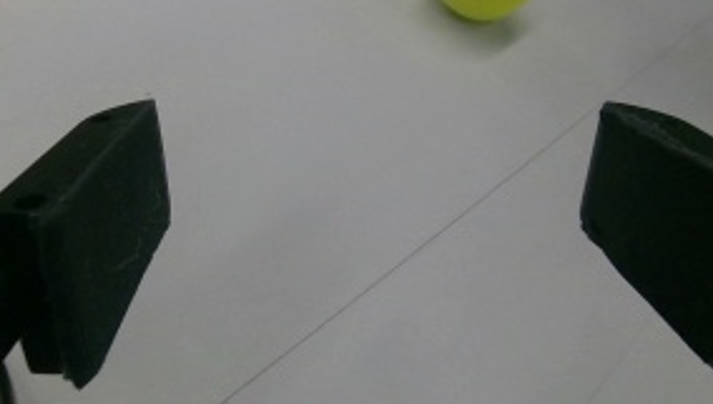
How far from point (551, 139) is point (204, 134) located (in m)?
0.19

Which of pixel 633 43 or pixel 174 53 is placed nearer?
pixel 174 53

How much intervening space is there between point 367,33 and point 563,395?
22.3 cm

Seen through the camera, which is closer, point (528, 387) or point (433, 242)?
point (528, 387)

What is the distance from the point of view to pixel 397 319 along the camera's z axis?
0.23 metres

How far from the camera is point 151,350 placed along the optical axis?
198 millimetres

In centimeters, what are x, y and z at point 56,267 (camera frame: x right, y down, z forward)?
(-3.9, 0.8, 7.0)

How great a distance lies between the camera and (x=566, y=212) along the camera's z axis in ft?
0.93

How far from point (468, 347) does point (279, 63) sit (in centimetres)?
17.8

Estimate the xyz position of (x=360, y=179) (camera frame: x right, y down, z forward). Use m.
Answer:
(0.002, -0.011, 0.264)

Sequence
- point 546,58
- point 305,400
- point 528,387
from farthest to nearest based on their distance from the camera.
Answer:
point 546,58, point 528,387, point 305,400

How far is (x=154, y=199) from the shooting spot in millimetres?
98

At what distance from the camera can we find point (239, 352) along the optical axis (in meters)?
0.20

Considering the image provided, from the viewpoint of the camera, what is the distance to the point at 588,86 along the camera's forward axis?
0.35 meters

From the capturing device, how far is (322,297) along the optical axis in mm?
225

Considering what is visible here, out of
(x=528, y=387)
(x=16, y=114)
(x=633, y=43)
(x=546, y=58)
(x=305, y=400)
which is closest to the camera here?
(x=305, y=400)

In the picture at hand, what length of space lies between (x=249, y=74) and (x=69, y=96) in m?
0.09

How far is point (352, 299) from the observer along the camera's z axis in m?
0.23

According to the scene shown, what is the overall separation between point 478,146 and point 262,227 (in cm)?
12.8

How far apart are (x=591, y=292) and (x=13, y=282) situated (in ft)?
0.80

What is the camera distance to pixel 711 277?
7.8 cm

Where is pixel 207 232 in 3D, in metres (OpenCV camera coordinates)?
(-0.063, 0.013, 0.230)

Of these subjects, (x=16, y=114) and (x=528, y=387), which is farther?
(x=16, y=114)
